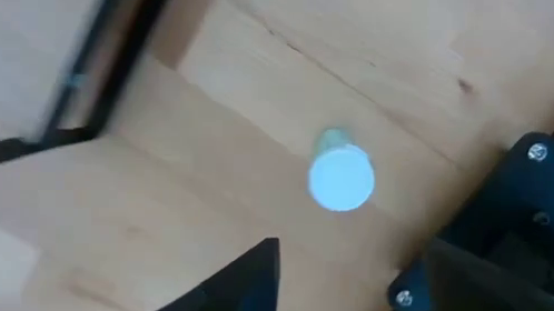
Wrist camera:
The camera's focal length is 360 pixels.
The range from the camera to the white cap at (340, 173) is 0.145 m.
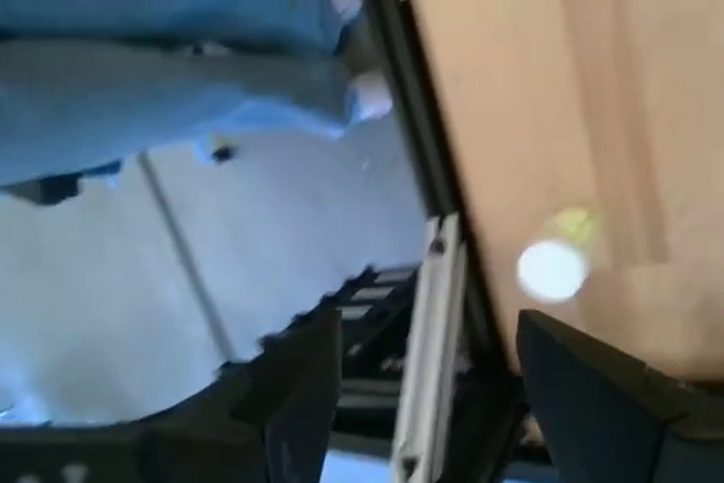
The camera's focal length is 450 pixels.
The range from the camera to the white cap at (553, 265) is 0.180 m.
